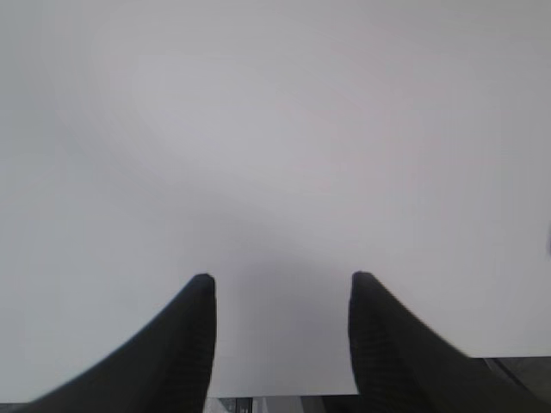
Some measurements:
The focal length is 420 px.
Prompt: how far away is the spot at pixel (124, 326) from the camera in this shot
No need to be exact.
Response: approximately 0.28 m

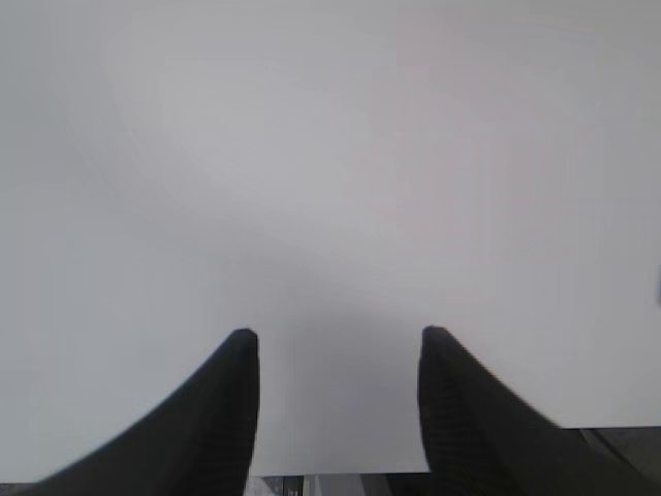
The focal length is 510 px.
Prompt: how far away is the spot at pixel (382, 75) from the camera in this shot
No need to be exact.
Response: approximately 0.28 m

